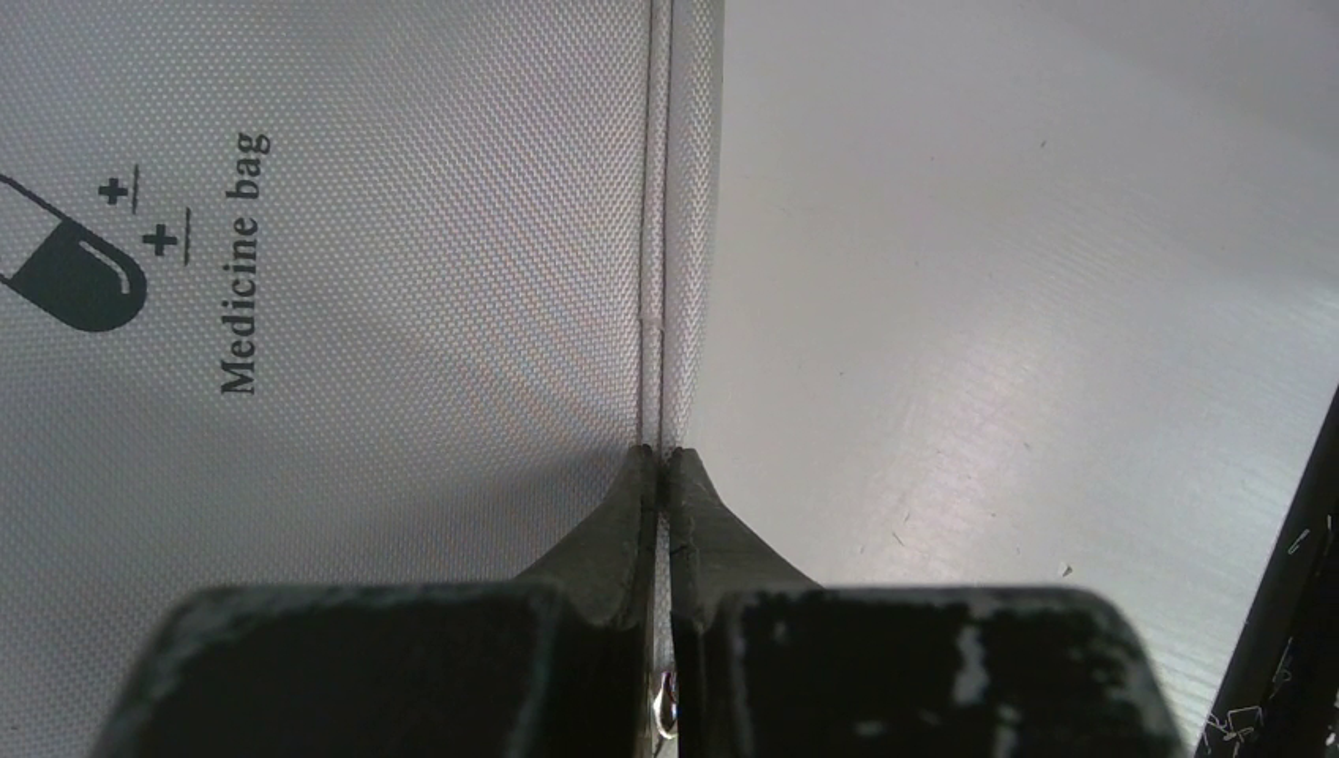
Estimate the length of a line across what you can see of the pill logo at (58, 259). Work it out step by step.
True size ≈ 2.0 cm
Endpoints: (31, 301), (81, 225)
Size in the image = sqrt((81 - 31)^2 + (301 - 225)^2) = 91 px
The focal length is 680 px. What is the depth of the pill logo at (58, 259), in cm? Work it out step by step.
Distance from the camera = focal length * true size / size in the image = 680 * 2.0 / 91 = 14.9 cm
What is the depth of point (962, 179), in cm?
24.3
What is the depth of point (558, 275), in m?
0.148
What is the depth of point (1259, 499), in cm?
24.7
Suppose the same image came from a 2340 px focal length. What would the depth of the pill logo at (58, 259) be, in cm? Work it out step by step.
Distance from the camera = focal length * true size / size in the image = 2340 * 2.0 / 91 = 51.4 cm
